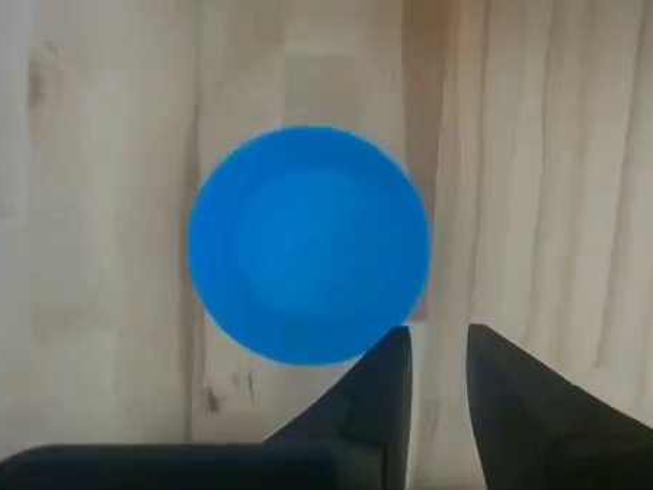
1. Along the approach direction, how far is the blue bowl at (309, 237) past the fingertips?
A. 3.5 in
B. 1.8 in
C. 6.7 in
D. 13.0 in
C
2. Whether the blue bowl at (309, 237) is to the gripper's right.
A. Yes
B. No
B
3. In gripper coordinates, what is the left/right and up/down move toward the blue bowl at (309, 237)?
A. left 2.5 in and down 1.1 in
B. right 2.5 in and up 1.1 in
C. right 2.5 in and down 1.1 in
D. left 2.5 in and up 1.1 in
A
